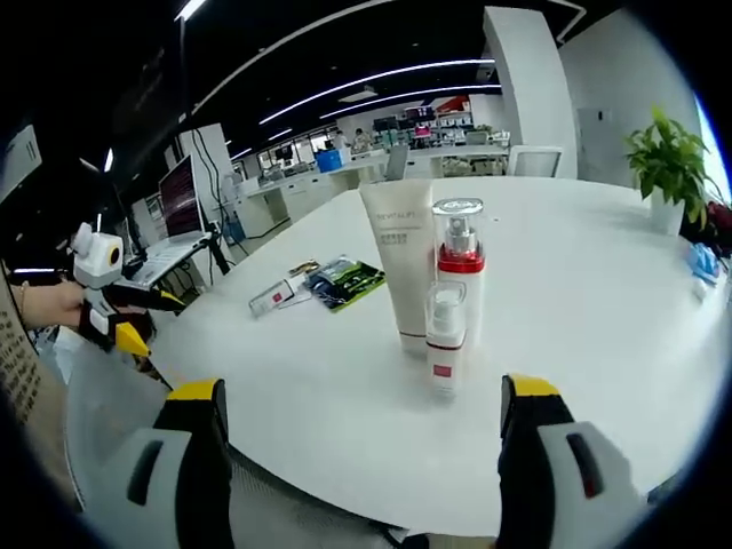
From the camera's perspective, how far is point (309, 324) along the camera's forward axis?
352mm

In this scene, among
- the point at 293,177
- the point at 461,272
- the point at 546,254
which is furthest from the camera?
the point at 293,177

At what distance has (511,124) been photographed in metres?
1.89

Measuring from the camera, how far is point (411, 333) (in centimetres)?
24.3

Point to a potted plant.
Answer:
(667,160)

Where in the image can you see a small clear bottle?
(444, 337)

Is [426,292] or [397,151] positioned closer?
[426,292]

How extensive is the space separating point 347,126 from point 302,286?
5.74 meters

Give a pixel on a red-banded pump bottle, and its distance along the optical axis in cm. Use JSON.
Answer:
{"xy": [459, 269], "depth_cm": 17.0}

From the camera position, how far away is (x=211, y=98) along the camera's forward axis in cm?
257.6

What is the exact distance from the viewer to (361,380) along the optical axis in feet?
0.81

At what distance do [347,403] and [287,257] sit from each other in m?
0.46

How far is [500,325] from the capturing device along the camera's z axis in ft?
0.84

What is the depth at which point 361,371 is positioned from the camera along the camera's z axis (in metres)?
0.26

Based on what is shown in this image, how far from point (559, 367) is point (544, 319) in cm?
7.6

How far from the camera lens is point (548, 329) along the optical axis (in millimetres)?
220

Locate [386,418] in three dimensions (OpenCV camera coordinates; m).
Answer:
(0.022, 0.136, 0.199)

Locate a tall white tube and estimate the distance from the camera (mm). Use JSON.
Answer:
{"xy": [399, 263], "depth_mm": 205}

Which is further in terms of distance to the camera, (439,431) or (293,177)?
(293,177)

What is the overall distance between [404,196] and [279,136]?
6.01 metres

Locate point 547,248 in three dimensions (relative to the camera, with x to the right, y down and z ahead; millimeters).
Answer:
(350, -49, 357)
